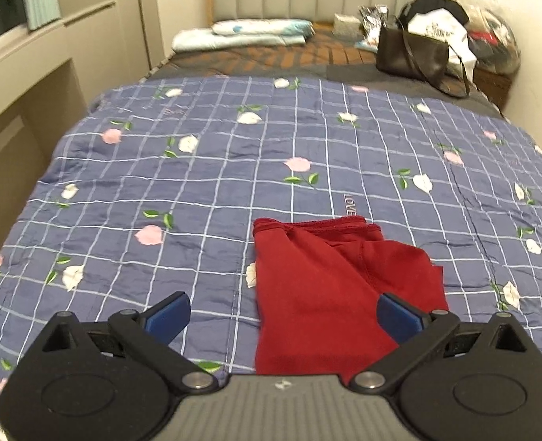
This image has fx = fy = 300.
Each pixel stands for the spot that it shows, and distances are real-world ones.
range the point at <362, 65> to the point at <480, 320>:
41.4 inches
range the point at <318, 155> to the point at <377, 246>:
10.4 inches
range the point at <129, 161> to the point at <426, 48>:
43.8 inches
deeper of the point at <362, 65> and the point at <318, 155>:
the point at <362, 65>
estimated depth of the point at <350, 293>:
13.6 inches
